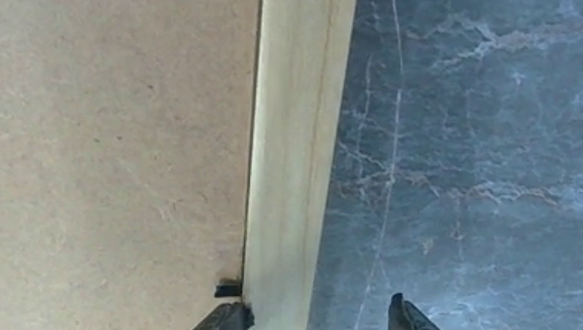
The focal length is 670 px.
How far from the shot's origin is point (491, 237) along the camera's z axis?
0.506ft

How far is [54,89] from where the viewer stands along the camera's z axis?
5.12 inches

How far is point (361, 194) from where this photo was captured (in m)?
0.149

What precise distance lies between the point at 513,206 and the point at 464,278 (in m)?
0.023

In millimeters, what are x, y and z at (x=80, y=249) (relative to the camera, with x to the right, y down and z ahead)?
(-47, 19, 149)

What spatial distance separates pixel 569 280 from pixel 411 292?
1.56 inches

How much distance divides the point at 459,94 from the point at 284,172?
1.54 inches

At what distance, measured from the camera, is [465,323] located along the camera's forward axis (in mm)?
168

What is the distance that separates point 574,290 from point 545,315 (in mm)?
10

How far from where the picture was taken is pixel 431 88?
0.446 feet

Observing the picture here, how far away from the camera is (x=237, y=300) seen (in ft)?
0.514

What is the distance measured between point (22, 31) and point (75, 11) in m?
0.011

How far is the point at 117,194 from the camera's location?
0.142 metres

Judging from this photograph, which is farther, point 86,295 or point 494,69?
point 86,295

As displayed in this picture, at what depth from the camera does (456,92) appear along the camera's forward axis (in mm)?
136

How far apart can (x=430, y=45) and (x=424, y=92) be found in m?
0.010

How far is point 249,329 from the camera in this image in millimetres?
154

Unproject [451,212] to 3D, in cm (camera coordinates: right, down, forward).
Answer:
(3.7, 1.1, 15.1)

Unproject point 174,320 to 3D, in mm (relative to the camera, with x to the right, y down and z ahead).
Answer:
(-28, 38, 160)

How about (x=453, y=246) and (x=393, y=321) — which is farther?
(x=453, y=246)

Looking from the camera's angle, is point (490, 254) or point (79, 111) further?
point (490, 254)
